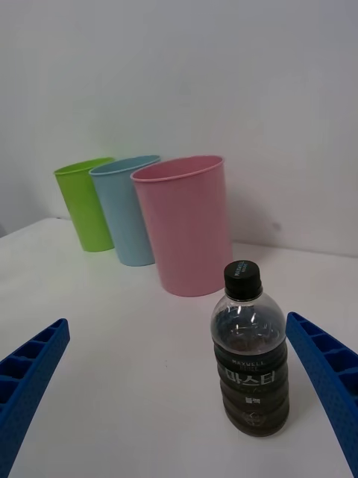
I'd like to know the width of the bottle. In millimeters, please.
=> about 64 mm
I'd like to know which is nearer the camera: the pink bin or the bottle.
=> the bottle
